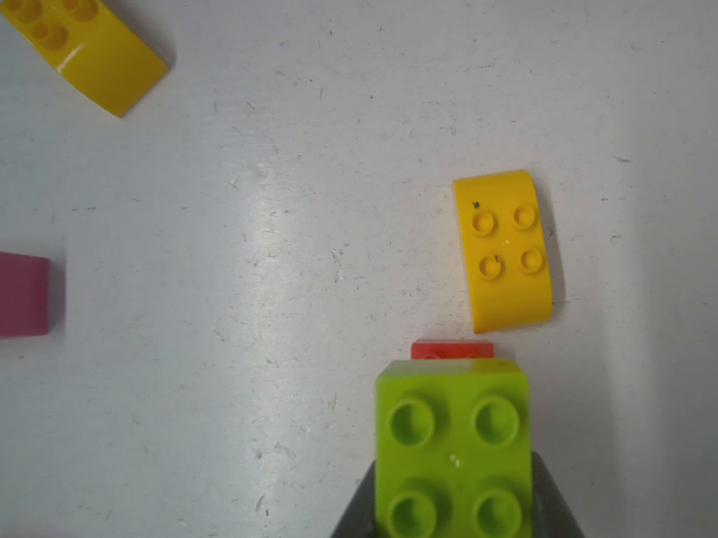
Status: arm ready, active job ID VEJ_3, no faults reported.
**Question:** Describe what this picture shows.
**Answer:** A gripper is at the bottom of the view with a green toy brick, above a scuffed pale surface with other toy bricks on it.

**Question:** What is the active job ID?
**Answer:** It is VEJ_3.

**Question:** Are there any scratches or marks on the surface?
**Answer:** Yes, the surface has many small scratches and marks.

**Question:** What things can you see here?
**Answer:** I can see toy bricks in several colours, a pale scratched surface and part of a dark gripper.

**Question:** Range to the top green brick near (451, 420) (meters)?
**Answer:** About 0.070 meters

